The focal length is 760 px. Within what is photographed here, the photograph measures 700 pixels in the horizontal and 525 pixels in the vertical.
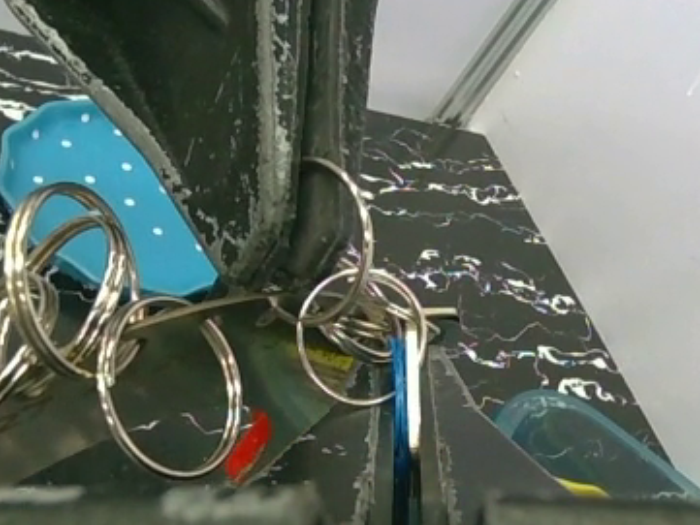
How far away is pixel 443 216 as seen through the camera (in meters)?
0.80

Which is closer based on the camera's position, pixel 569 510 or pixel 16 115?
pixel 569 510

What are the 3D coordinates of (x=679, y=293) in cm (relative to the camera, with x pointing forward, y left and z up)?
(72.7, -32.7, -3.1)

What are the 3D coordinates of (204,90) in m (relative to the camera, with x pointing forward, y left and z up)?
(0.111, 0.021, 0.025)

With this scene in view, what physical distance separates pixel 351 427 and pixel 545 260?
0.78 m

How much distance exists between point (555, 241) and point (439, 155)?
16.7cm

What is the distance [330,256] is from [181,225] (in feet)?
1.68

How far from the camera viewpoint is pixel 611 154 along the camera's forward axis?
80.1cm

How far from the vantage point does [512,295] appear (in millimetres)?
773

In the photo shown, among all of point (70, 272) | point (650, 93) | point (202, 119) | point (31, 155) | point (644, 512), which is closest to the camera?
point (644, 512)

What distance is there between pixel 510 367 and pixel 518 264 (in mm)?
154

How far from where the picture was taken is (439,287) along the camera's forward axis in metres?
0.72

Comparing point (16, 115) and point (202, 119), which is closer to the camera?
point (202, 119)

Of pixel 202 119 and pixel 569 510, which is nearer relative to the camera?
pixel 569 510

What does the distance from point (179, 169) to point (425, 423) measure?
0.05m

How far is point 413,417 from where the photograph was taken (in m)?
0.10

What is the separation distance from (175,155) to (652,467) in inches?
21.99

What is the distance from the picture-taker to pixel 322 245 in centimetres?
10.5

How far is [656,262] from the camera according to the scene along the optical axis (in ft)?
2.46

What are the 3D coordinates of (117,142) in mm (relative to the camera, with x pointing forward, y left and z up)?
(624, 185, 96)

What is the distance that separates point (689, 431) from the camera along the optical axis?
0.71m

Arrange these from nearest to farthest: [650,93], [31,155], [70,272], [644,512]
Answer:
[644,512], [70,272], [31,155], [650,93]

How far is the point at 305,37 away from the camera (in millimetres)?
106
